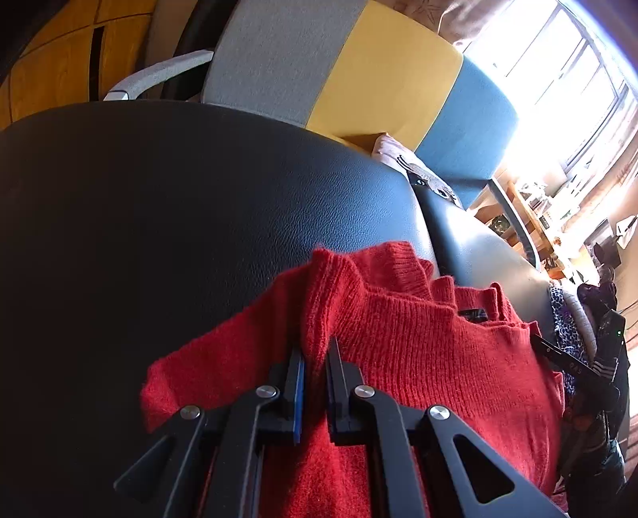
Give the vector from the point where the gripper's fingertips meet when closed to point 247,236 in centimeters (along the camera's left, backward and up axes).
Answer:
(4.5, -3.0, 6.2)

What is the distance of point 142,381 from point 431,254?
26.4cm

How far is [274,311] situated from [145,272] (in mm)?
82

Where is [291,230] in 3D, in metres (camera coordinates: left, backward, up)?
(0.017, -0.176, 0.033)

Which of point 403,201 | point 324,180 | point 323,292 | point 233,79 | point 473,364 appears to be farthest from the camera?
point 233,79

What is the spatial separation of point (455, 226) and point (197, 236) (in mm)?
310

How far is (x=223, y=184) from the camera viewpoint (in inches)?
6.93

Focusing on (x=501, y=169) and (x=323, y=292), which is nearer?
(x=323, y=292)

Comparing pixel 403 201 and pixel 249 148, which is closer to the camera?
pixel 249 148

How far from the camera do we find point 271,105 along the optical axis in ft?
2.03

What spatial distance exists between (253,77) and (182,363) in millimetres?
786

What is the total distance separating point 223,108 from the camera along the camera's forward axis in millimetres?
239

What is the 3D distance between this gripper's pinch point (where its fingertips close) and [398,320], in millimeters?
53

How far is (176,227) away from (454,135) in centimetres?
90.4

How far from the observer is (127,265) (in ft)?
0.39

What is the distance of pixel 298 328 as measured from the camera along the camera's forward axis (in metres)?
0.12

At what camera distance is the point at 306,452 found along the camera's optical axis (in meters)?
0.09

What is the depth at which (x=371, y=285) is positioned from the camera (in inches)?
6.11

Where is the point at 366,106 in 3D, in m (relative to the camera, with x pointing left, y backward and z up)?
(-0.163, -0.619, 0.530)

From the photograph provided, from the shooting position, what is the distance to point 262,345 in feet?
0.39

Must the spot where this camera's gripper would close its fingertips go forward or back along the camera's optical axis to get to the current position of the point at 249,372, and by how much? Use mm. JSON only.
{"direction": "back", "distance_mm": 22}

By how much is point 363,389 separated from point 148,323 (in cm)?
11.1

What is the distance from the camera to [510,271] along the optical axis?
32.3 cm

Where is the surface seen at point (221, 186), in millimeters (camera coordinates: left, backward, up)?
(73, -174, 71)

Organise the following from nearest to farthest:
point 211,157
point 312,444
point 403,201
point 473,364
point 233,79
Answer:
point 312,444 < point 473,364 < point 211,157 < point 403,201 < point 233,79

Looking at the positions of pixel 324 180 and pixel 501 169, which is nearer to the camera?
pixel 324 180

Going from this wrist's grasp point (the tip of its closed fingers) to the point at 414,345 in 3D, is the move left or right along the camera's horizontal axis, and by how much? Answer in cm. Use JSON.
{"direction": "right", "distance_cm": 6.1}
